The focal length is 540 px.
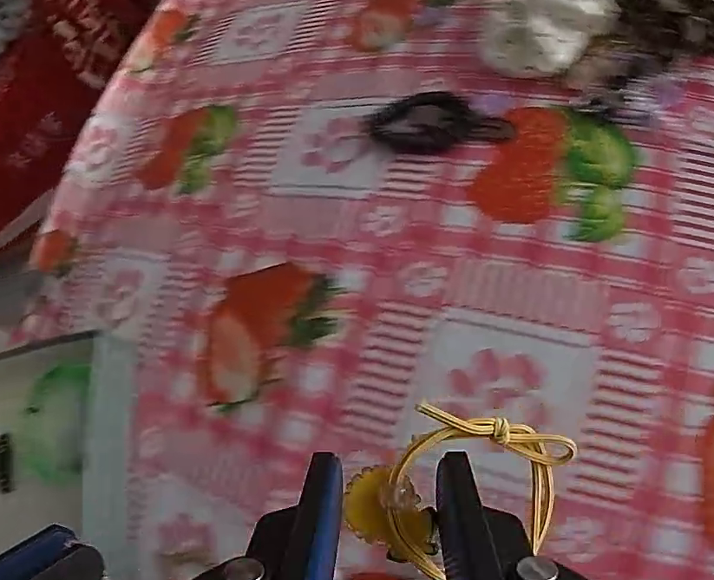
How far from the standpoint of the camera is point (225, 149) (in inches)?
13.74

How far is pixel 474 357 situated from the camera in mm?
226

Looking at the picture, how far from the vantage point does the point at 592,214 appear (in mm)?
230

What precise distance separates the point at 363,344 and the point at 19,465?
27.3cm

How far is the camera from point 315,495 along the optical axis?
0.094 m

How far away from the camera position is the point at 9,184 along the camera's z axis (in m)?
1.114

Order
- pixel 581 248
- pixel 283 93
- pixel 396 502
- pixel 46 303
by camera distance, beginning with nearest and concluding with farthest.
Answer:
pixel 396 502
pixel 581 248
pixel 283 93
pixel 46 303

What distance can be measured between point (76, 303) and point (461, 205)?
282 millimetres

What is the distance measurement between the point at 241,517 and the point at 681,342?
216 millimetres

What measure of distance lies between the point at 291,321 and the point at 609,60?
22.4 centimetres

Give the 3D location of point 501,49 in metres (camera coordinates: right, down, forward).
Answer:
(0.079, -0.136, 0.270)

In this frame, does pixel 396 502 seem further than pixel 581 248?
No

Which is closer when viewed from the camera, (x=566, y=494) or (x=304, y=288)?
(x=566, y=494)

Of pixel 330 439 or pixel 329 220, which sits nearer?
pixel 330 439

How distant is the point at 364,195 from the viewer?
0.284 m

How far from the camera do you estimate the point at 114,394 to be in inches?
10.93

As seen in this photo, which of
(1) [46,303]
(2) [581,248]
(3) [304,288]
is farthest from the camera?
(1) [46,303]

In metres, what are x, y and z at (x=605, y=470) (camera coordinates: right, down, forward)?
(0.098, 0.070, 0.185)

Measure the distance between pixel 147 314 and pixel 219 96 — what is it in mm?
177

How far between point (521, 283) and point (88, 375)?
26.4 centimetres

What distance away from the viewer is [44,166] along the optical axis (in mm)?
1082

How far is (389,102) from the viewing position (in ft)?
1.006

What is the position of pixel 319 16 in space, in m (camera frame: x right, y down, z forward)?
(-0.031, -0.216, 0.381)
